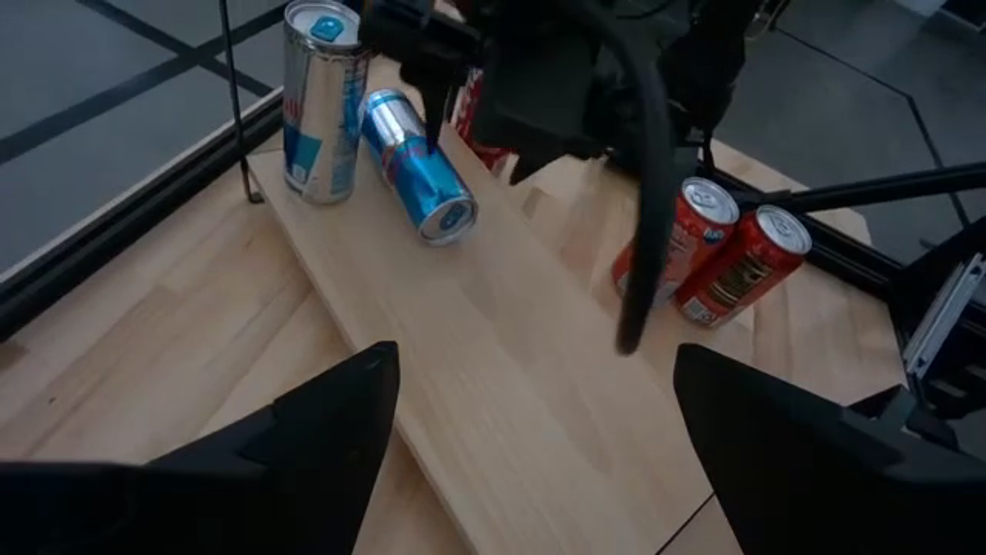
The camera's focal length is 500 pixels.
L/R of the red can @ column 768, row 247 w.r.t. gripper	right
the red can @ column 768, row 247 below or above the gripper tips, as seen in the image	above
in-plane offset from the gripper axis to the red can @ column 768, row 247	right by 8.5 in and down by 2.3 in
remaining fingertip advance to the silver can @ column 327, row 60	9.1 in
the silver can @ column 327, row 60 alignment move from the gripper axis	left by 4.5 in and up by 3.1 in
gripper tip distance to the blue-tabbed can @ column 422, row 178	11.4 in
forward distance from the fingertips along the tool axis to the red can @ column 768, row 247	12.0 in
